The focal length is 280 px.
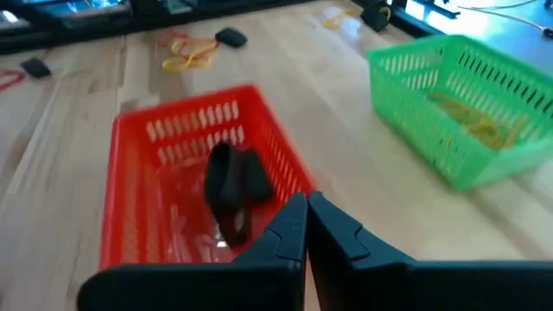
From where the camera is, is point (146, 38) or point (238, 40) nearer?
point (238, 40)

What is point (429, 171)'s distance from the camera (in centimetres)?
23.3

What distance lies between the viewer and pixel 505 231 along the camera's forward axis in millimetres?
192

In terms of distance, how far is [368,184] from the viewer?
8.95 inches

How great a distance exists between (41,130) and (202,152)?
197 millimetres

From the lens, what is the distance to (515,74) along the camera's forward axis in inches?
9.47

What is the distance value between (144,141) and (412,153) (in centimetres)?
22.8

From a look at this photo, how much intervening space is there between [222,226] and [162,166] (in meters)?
0.092

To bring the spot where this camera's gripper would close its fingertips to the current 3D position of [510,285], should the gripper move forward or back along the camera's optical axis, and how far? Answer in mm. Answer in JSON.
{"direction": "back", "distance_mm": 74}

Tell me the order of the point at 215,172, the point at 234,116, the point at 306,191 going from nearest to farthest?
the point at 306,191, the point at 215,172, the point at 234,116

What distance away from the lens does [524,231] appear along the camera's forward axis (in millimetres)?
192

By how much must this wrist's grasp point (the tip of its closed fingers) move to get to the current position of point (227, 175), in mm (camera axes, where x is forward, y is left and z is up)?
(81, 47, 5)

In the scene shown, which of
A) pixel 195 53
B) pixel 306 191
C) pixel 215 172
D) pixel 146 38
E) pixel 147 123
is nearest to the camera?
pixel 306 191

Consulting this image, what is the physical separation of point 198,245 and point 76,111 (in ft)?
0.826

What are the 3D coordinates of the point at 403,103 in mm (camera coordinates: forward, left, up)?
(234, -102, 44)

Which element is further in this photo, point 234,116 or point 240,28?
point 240,28

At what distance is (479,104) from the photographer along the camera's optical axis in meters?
0.274

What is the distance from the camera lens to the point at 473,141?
178 mm

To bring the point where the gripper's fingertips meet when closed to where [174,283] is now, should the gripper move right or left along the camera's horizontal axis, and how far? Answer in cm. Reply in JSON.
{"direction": "left", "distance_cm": 2.4}

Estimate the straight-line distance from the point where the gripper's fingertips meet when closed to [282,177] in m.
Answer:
0.089

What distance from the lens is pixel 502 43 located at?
220.4 centimetres

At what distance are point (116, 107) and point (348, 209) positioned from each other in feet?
0.936

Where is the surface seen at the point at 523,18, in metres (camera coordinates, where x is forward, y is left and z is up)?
(2.449, -2.118, 1.203)

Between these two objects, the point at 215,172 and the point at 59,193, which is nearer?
the point at 215,172

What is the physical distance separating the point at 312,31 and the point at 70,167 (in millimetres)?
371

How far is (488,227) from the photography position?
0.195 meters

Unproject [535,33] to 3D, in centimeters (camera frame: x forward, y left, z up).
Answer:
(228.0, -206.9, 99.9)
